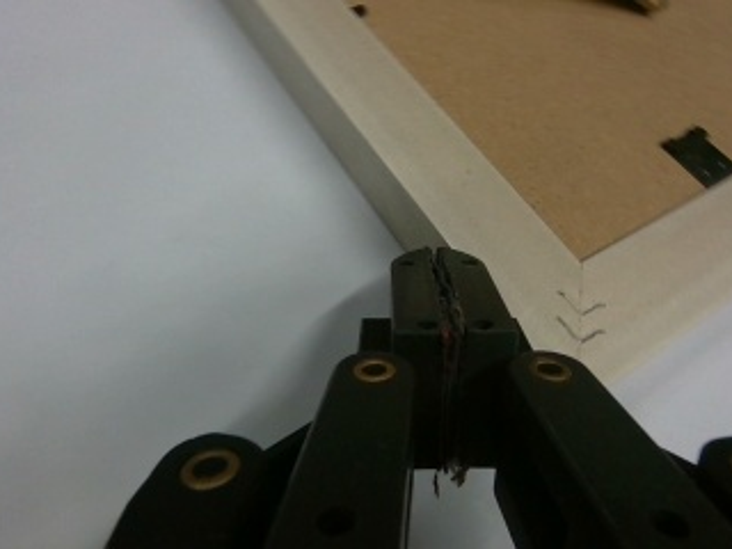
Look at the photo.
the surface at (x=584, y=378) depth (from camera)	3in
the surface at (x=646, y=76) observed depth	8in
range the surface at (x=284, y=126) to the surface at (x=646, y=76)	6in
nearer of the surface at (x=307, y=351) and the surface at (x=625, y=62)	the surface at (x=307, y=351)
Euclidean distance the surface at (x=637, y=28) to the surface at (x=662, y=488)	9in
